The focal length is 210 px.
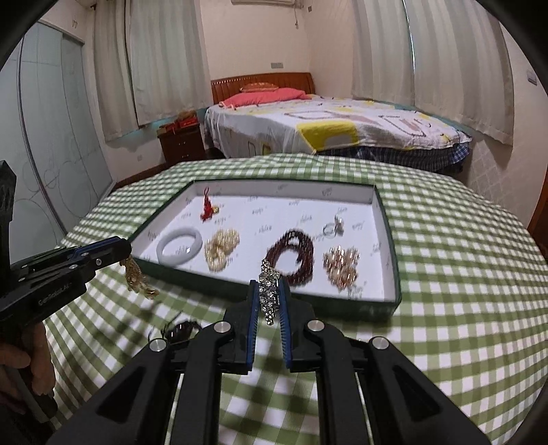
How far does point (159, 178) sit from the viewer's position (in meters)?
0.537

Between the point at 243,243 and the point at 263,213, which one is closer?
the point at 243,243

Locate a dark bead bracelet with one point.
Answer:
[181, 330]

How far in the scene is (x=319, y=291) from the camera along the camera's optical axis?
0.646 ft

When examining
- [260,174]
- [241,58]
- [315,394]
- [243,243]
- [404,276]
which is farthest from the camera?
[241,58]

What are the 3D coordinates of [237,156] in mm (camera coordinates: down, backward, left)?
(-477, -1218, 179)

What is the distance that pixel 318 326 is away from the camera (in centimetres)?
7.1

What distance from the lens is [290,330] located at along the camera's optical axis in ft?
0.240

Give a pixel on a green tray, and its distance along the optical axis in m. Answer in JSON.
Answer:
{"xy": [394, 274], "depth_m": 0.164}

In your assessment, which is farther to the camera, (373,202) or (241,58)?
(241,58)

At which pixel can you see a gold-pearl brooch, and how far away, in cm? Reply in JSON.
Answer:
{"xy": [340, 265], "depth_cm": 20.1}

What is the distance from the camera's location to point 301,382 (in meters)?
0.131

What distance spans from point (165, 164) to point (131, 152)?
1.587ft

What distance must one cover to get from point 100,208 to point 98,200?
5.462 feet

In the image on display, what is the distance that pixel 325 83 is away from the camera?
2.108 meters

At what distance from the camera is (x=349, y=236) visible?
0.830 ft

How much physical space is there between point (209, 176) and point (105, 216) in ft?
0.962

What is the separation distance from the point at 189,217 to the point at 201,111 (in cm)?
231.0

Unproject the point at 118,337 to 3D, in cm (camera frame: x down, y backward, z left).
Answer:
(11.4, -16.8, 16.5)

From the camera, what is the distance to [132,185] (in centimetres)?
55.2
